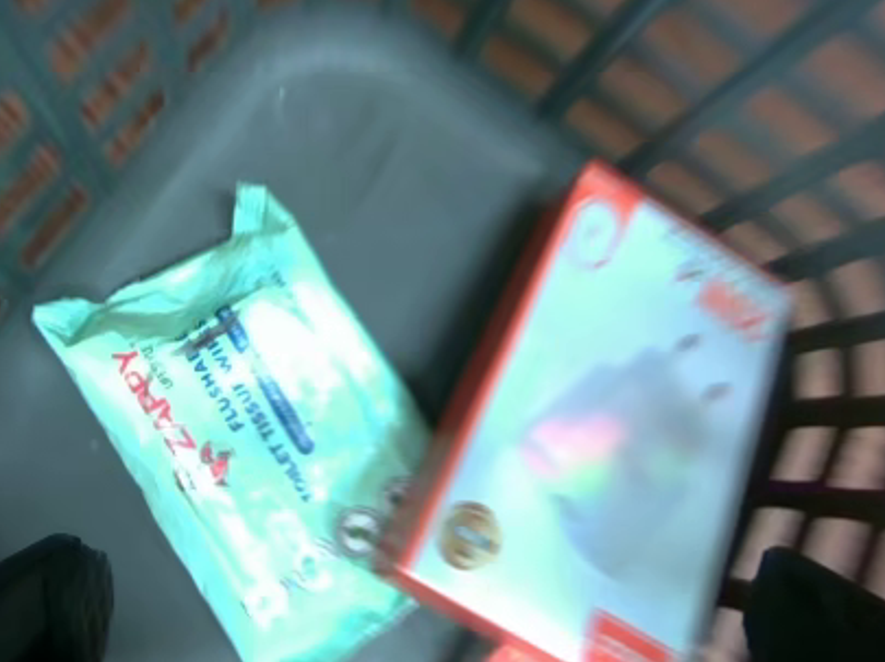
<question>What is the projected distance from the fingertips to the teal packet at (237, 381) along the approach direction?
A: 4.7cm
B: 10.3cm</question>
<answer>B</answer>
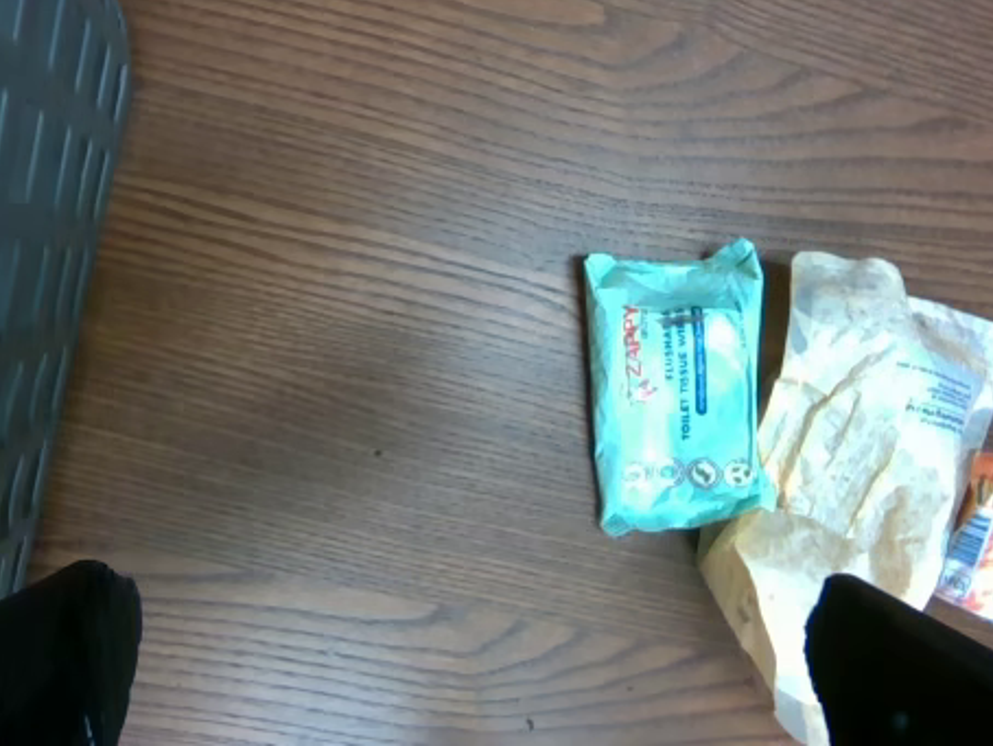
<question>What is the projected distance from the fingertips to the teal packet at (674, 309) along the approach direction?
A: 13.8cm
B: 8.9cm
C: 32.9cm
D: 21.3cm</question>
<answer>D</answer>
